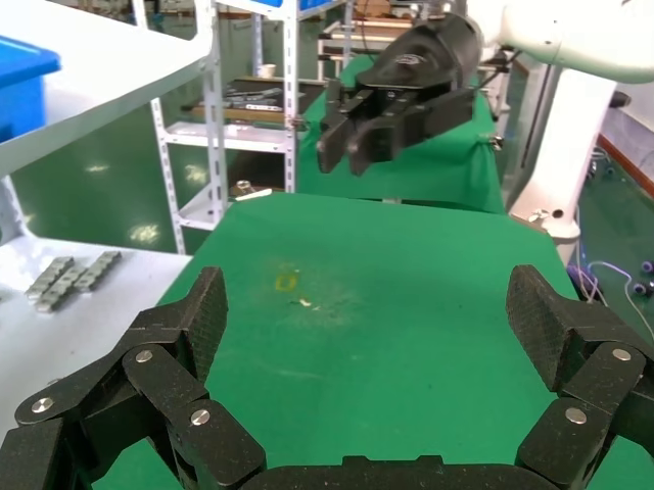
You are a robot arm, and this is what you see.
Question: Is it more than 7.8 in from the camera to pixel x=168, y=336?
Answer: no

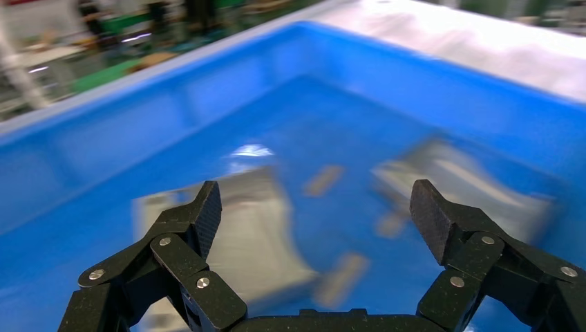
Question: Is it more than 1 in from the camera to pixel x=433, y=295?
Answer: yes

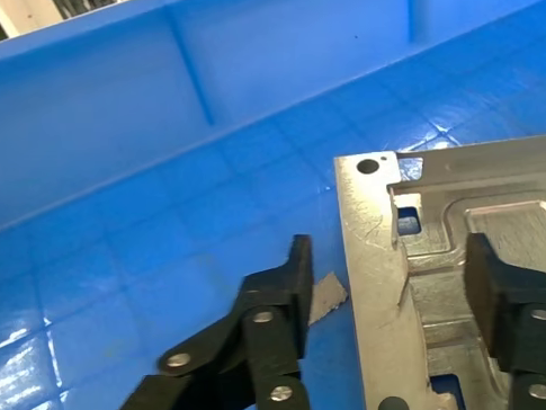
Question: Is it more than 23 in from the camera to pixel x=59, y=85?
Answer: no

